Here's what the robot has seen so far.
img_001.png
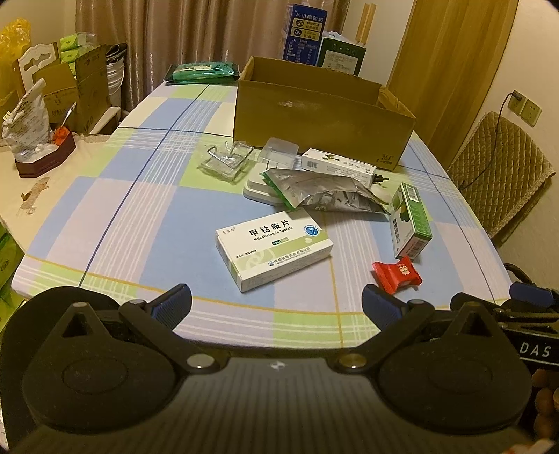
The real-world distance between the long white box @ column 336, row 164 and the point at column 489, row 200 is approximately 78.1 centimetres.
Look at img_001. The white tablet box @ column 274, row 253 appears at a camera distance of 27.6 centimetres.
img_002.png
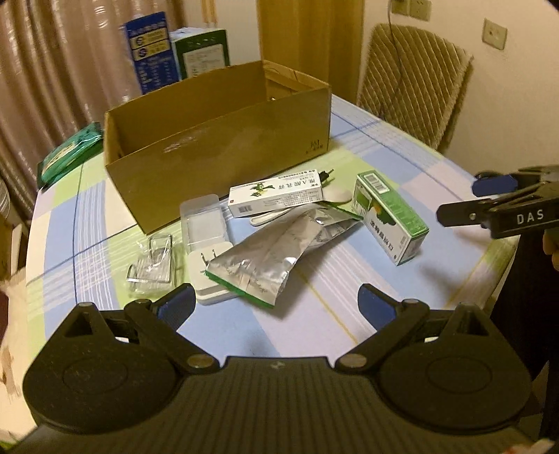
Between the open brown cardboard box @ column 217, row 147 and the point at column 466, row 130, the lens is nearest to the open brown cardboard box @ column 217, row 147.
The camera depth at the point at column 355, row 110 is 55.8 centimetres.
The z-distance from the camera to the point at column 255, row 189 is 34.6 centimetres.
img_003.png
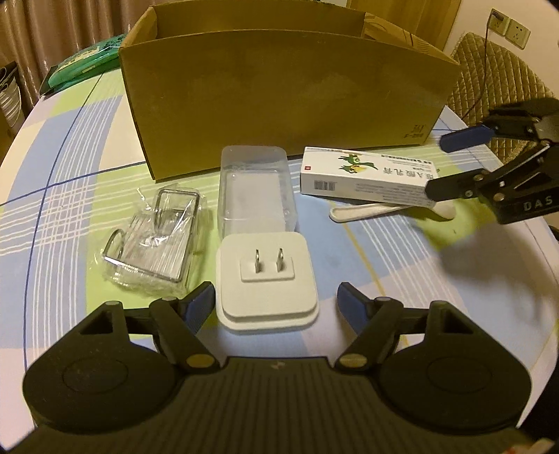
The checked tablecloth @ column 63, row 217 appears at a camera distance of 18.3 centimetres.
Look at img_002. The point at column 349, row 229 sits 32.9 centimetres from the camera.
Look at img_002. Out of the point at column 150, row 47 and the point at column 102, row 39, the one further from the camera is the point at column 102, row 39.
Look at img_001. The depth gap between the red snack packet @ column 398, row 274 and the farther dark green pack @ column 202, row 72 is 35.3 centimetres.
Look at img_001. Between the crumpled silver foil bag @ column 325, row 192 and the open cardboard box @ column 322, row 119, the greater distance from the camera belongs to the open cardboard box.
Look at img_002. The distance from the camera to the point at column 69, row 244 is 33.3 centimetres.
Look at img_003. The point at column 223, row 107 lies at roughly 17.8 centimetres from the camera.
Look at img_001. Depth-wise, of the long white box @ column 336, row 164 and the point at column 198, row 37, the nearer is the long white box @ column 336, row 164.
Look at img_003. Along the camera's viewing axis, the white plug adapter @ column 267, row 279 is 14.5 centimetres out.
